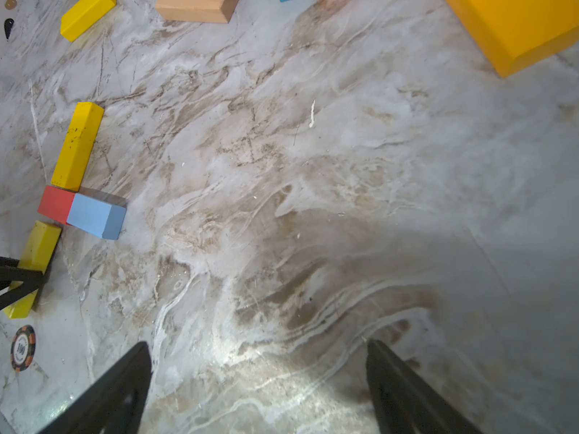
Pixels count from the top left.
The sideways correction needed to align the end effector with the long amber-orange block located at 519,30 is 11.8 centimetres right.
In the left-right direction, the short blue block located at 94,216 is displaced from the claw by 14.9 centimetres left.
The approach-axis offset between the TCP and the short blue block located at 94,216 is 13.0 centimetres.
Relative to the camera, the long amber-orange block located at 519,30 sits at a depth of 11.2 centimetres.
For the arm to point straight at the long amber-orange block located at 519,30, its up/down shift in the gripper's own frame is 10.9 centimetres up.
